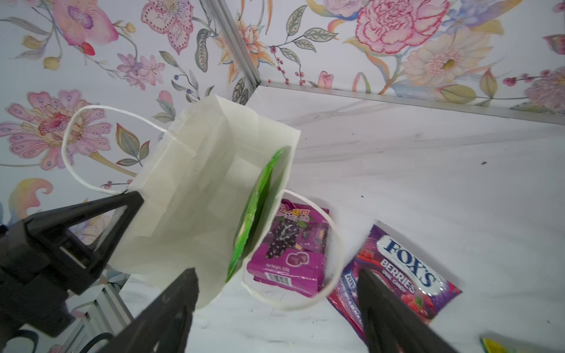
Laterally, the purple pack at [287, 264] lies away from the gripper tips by 24 millimeters to the right.
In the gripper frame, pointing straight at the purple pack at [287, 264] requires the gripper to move down.
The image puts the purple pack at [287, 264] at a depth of 338 millimeters.
